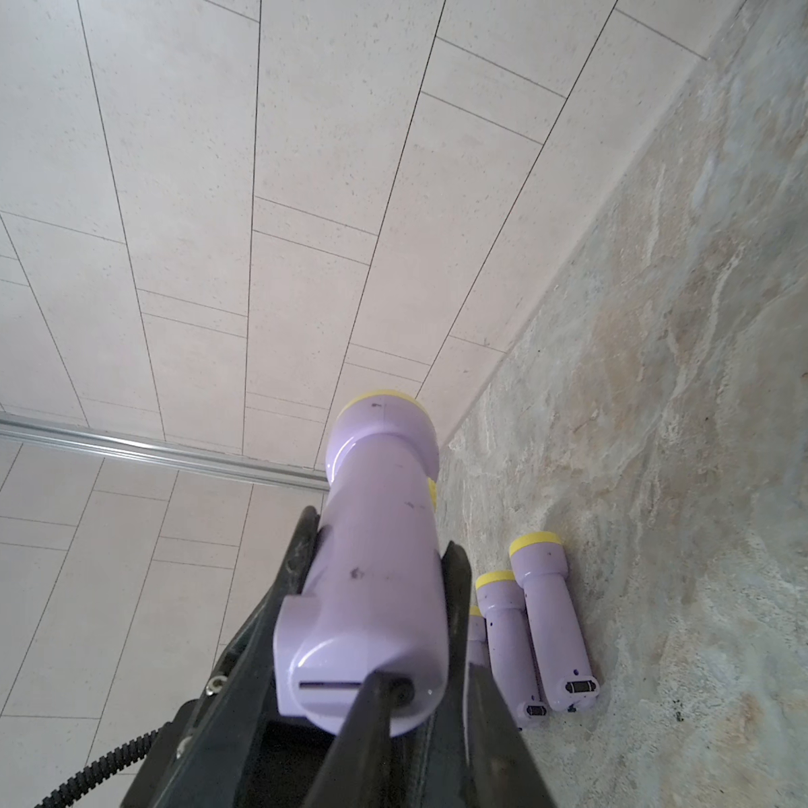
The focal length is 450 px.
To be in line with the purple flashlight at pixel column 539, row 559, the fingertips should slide 9.5 centimeters to the right.
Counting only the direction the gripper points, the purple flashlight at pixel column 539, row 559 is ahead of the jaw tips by 23.1 centimeters.
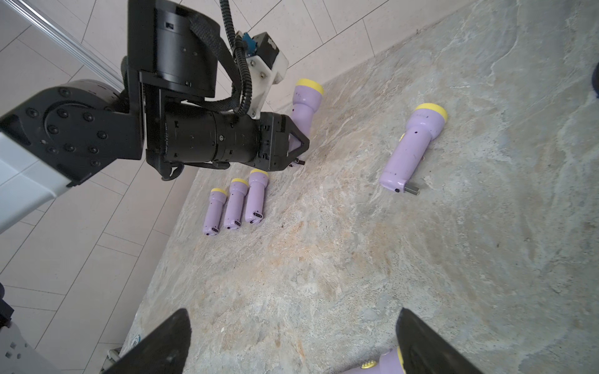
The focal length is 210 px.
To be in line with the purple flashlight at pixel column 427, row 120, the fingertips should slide 18.8 centimeters to the right.
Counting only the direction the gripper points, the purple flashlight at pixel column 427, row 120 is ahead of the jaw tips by 24.4 centimeters.
